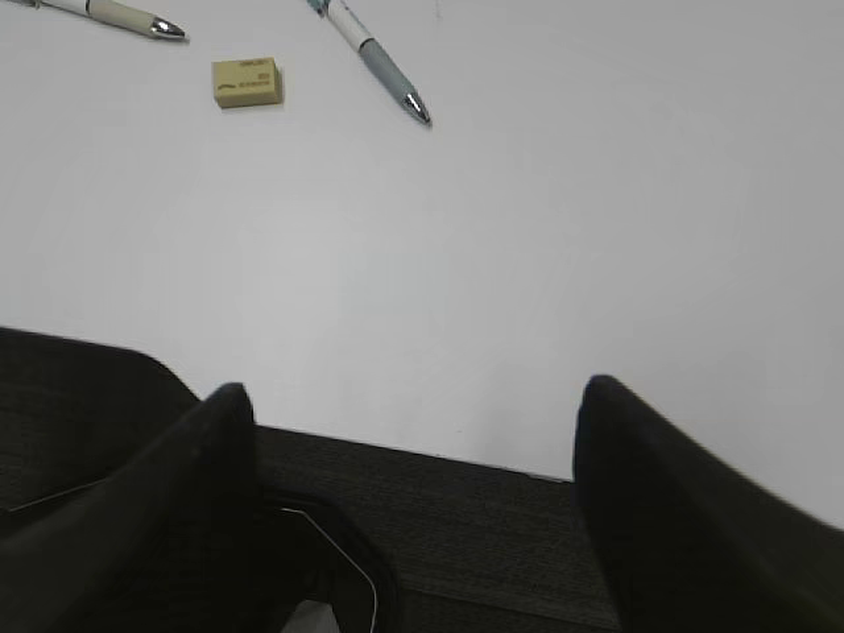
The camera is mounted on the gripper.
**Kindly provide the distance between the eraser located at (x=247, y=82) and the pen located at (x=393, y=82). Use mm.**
approx. 75 millimetres

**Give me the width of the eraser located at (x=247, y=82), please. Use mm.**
approx. 23 millimetres

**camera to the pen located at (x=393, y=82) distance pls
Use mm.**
approx. 335 millimetres

